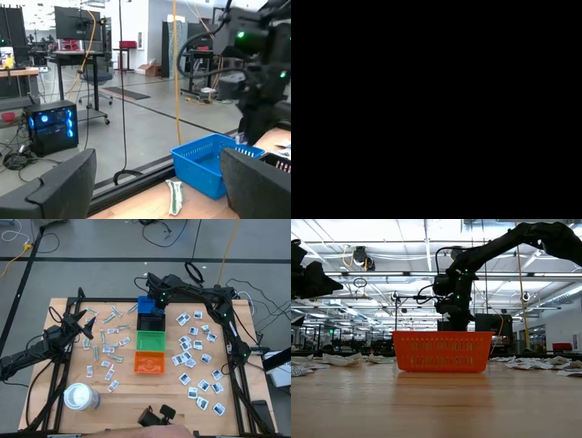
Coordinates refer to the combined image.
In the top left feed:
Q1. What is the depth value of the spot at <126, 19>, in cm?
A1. 494.1 cm

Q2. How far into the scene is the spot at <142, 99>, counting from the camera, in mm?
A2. 3459 mm

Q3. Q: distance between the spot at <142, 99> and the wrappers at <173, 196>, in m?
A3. 3.106 m

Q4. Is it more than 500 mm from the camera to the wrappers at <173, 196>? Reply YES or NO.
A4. NO

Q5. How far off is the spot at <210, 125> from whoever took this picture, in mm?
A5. 2421 mm

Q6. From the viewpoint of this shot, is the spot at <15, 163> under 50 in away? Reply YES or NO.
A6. NO

